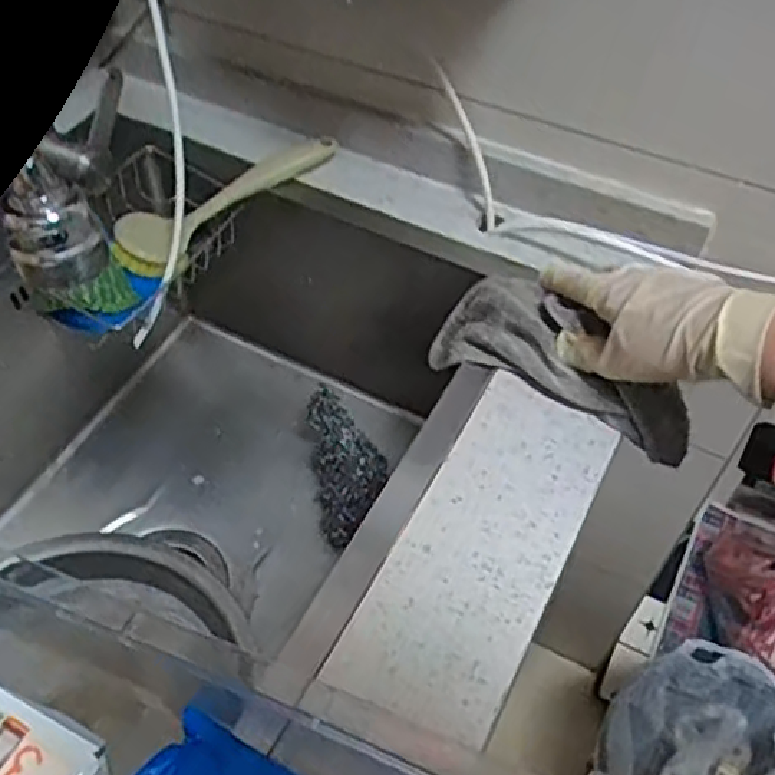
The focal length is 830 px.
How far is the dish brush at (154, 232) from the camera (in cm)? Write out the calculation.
Edges: (113, 242), (336, 150)
Physical size across the view ≈ 20.8 cm
Size in pixels = sqrt((336 - 113)^2 + (242 - 150)^2) = 241 px
Distance = focal length * physical size / size in pixels = 830 * 20.8 / 241 = 71.6 cm
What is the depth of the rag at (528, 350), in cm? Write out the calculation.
Edges: (438, 329), (690, 435)
Physical size across the view ≈ 19.7 cm
Size in pixels = sqrt((690 - 438)^2 + (435 - 329)^2) = 273 px
Distance = focal length * physical size / size in pixels = 830 * 19.7 / 273 = 59.9 cm
